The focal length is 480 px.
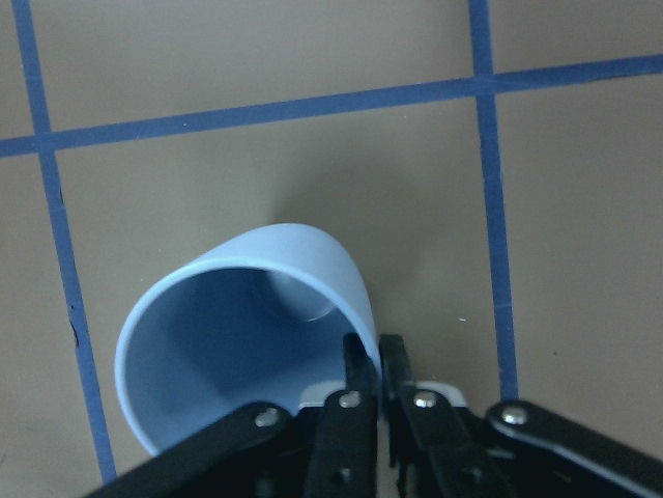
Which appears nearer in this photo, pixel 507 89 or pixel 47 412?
pixel 507 89

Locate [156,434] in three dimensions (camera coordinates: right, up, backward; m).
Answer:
(-0.056, -0.058, -0.151)

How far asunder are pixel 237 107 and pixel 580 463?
21.2 centimetres

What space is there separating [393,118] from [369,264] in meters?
0.073

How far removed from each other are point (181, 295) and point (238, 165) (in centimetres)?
8.7

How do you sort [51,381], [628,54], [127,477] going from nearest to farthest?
[127,477] < [628,54] < [51,381]

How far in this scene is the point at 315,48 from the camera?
9.46 inches

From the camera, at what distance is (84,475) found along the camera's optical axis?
262 mm

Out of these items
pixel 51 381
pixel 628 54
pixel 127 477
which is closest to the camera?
pixel 127 477

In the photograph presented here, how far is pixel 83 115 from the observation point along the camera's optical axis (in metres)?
0.249

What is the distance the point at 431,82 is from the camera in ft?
0.778

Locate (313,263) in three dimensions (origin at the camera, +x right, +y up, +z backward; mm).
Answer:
(-8, -5, -159)

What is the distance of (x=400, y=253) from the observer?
24.0cm

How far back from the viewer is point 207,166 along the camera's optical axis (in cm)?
24.2

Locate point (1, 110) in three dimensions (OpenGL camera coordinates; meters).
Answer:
(-0.177, 0.073, -0.251)

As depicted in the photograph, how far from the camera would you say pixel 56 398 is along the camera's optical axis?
0.259m

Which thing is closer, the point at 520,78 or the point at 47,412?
the point at 520,78

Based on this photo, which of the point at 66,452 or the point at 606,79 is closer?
the point at 606,79

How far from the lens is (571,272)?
23.7 centimetres

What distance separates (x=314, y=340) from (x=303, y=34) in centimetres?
15.2

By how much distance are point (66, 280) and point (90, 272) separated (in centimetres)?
1.7

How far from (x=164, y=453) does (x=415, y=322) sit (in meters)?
0.165

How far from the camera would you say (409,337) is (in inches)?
9.61
